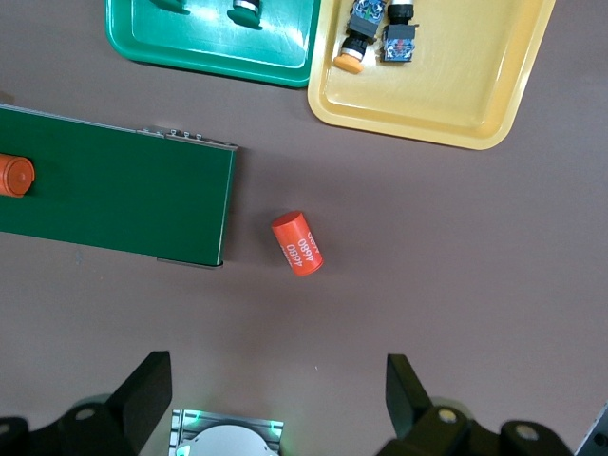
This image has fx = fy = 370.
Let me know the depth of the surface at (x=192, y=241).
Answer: 46.2 centimeters
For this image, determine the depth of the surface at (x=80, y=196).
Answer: 43.4 centimeters
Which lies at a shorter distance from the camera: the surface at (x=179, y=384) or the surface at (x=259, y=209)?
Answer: The surface at (x=259, y=209)
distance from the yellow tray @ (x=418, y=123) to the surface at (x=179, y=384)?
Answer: 56.2 centimeters
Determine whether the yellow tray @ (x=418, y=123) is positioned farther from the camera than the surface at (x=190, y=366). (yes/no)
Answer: No
